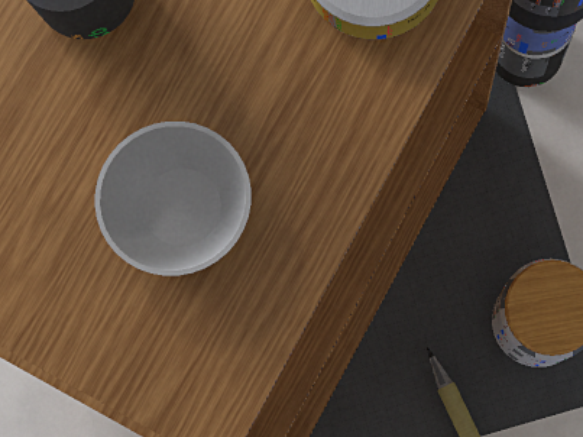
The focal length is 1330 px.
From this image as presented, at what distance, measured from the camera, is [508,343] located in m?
1.181

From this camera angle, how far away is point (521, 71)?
1.252 metres

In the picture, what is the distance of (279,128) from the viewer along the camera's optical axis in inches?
31.63

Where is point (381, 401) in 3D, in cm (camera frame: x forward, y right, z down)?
(127.1, 8.6, 17.5)

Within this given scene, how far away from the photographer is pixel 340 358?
127.5cm

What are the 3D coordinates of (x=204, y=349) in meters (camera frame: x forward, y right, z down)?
(0.786, -0.051, 0.077)

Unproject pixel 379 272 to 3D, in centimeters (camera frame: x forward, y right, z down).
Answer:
(128.5, 8.5, 5.2)

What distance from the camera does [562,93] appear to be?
1.305 m

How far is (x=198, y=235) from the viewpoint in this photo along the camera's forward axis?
0.793m

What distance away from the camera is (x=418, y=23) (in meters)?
0.802

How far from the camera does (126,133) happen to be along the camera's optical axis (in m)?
0.811

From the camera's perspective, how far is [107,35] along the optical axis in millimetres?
822
